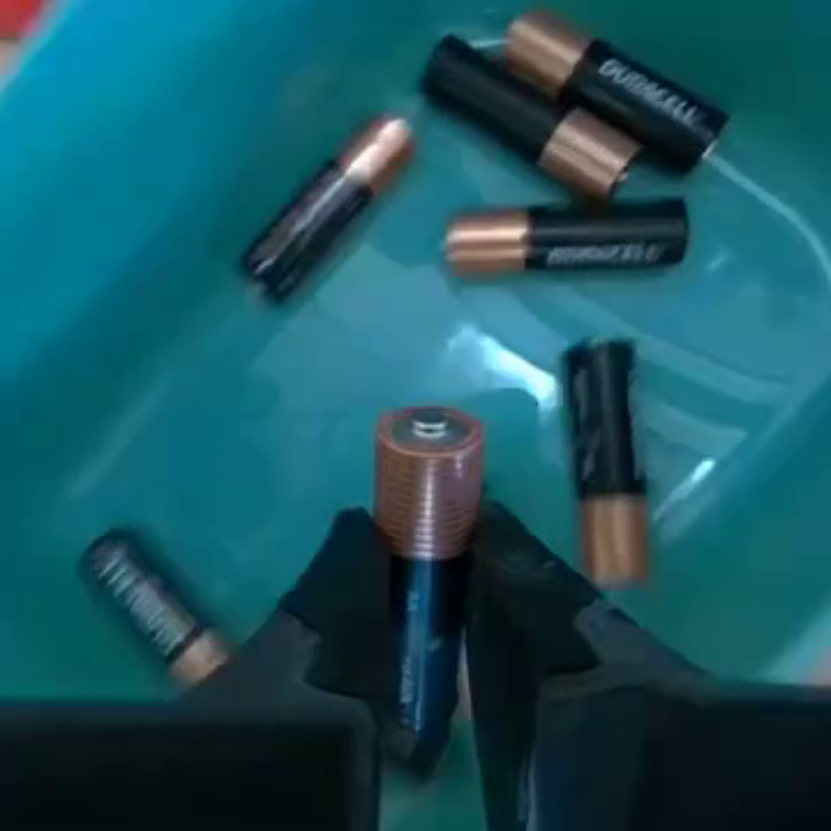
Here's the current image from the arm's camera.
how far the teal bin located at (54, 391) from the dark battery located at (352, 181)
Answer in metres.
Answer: Roughly 0.081 m.
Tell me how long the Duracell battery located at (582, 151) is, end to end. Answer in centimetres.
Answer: Around 4.9 cm long.
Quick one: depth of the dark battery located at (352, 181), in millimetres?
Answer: Estimated at 166 mm.
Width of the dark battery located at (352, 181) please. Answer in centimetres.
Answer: About 1.3 cm across.
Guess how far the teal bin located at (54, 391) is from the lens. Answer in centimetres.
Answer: Depth: 16.5 cm.
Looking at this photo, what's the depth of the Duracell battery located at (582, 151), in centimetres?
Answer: Roughly 15.5 cm from the viewpoint.
